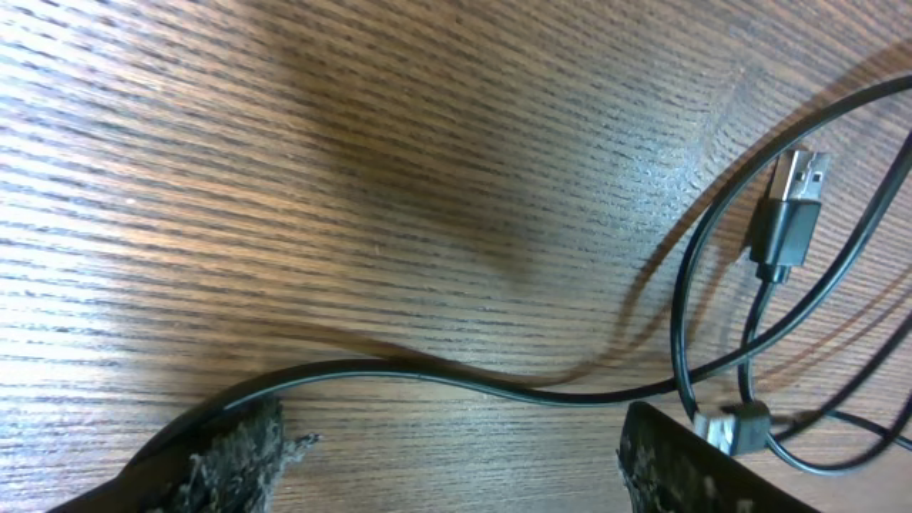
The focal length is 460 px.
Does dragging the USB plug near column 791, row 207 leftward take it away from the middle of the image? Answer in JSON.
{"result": "no"}
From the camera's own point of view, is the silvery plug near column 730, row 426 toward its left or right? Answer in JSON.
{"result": "right"}
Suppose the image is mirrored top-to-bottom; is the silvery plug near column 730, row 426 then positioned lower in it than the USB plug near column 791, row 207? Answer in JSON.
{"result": "no"}
